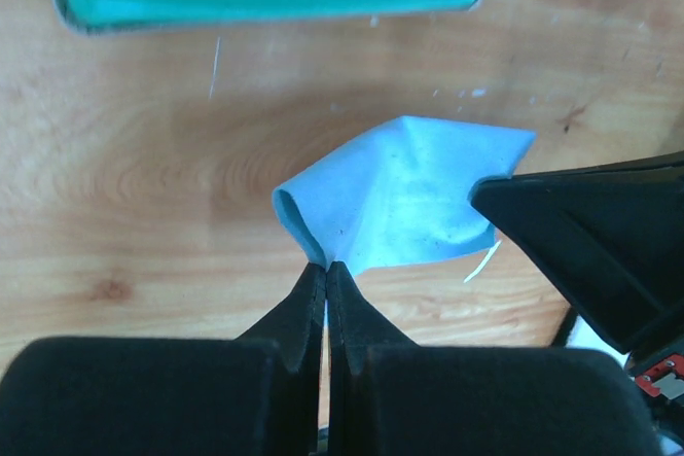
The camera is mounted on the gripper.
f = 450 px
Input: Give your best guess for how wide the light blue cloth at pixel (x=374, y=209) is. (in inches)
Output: about 2.3 in
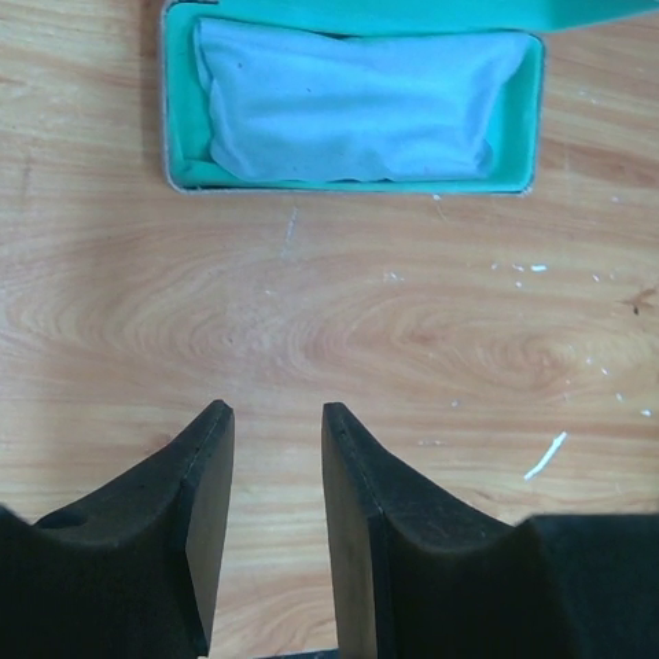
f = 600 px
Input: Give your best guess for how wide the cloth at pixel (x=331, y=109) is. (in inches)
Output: about 2.1 in
